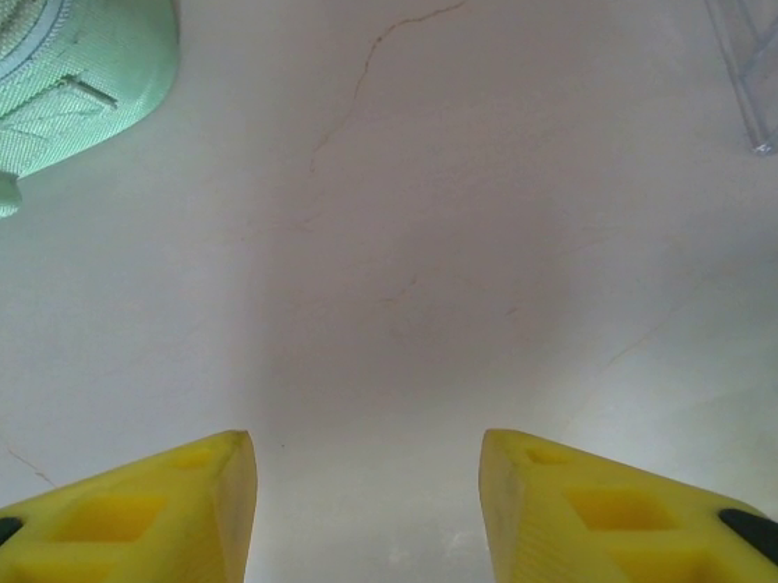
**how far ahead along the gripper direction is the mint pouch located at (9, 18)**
Roughly 10.3 centimetres

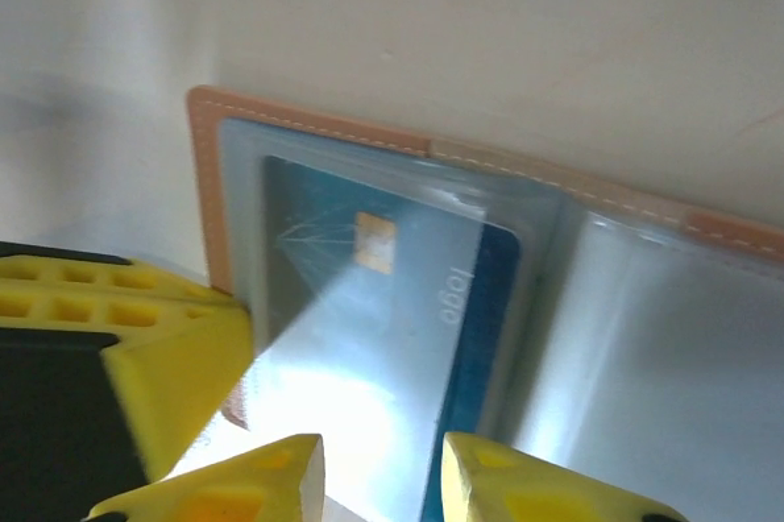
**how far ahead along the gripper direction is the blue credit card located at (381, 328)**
Roughly 1.9 centimetres

